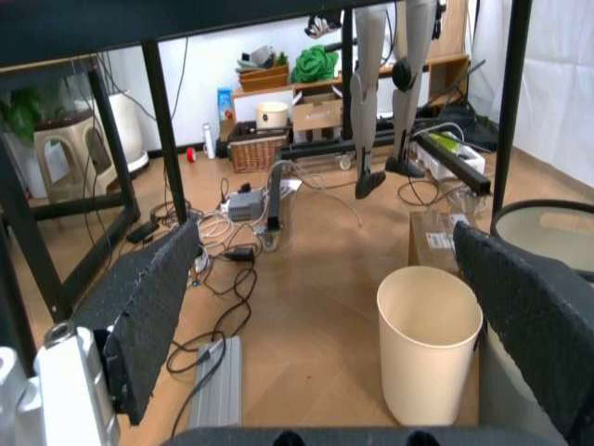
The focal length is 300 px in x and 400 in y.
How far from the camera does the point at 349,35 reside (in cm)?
170.7

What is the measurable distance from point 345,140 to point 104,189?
5.458ft

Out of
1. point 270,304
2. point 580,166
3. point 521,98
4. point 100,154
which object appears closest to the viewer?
point 270,304

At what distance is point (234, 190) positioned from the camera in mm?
2005

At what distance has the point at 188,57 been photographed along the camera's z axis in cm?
248.4

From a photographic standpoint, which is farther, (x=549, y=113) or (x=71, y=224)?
(x=71, y=224)

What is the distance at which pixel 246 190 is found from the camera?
178.8 centimetres

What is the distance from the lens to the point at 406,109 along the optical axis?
4.203ft

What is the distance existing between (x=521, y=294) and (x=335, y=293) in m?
1.087

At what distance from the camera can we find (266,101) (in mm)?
2283

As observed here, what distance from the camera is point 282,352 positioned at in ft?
3.207

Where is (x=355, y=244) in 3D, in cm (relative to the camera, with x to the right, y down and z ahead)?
(27.5, 7.4, 137.7)

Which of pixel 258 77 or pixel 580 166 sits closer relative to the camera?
pixel 580 166

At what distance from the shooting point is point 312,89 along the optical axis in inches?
89.22

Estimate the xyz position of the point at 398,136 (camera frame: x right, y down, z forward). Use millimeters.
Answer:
(467, -293, 1351)

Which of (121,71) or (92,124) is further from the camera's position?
(121,71)

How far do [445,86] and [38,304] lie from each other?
2.709m

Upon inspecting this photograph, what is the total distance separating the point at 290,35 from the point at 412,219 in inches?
71.75

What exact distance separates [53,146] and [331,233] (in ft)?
6.958

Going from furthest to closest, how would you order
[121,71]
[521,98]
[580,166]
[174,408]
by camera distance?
[121,71] → [521,98] → [580,166] → [174,408]

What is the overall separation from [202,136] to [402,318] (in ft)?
7.627

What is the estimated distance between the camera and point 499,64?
6.132ft

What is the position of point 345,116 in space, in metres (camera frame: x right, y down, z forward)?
(0.329, -0.514, 1.940)
